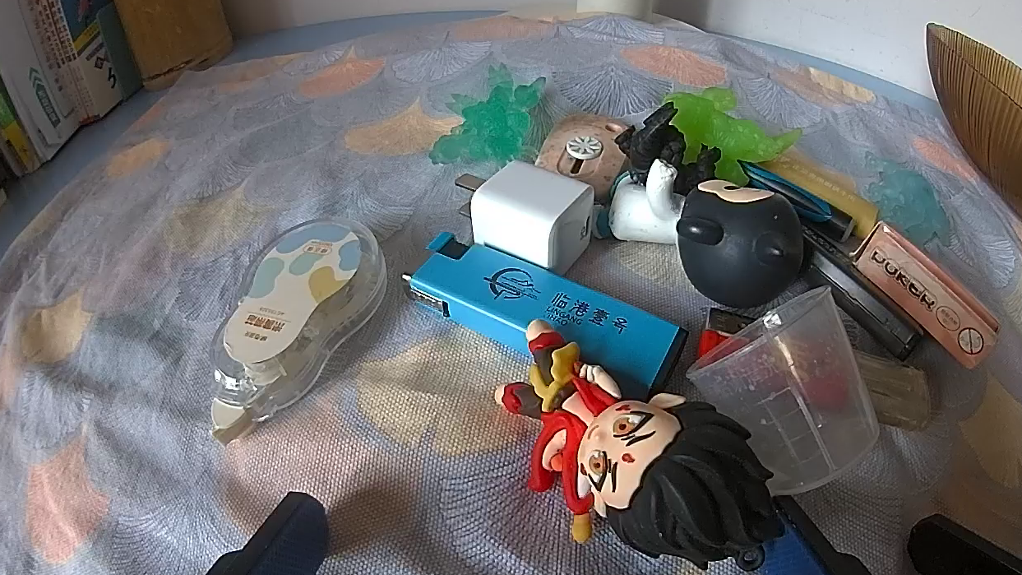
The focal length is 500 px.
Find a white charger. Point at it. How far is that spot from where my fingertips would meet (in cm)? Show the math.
Where the fingertips would meet: at (534, 484), depth ≈ 13.1 cm
White charger: at (534, 214), depth ≈ 13.7 cm
Forward = object depth − fingertip depth = 13.7 − 13.1 = 0.6 cm
Right of the fingertips ≈ 0.0 cm
Down from the fingertips ≈ -7.4 cm
Distance = √(forward² + right² + down²) = √(0.6² + 0.0² + (-7.4)²) = 7.4 cm
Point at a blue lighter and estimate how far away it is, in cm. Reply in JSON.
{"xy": [492, 292], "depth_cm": 13.8}
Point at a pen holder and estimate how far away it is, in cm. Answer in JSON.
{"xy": [168, 36], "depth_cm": 27.8}
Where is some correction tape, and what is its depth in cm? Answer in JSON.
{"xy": [315, 289], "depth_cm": 13.4}
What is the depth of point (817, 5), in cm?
27.8
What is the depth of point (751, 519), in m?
0.08
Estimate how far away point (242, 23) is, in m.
0.35
